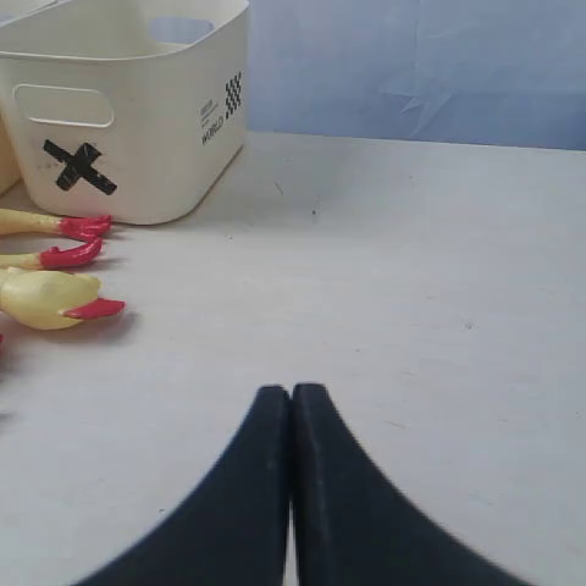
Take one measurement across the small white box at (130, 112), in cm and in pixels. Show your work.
True size ≈ 22.3 cm
Edge pixels: (3, 112), (244, 112)
Apparent size = 244 − 3 = 241 px
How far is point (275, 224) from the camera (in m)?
0.511
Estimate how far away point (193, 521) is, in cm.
7.2
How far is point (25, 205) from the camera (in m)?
0.537
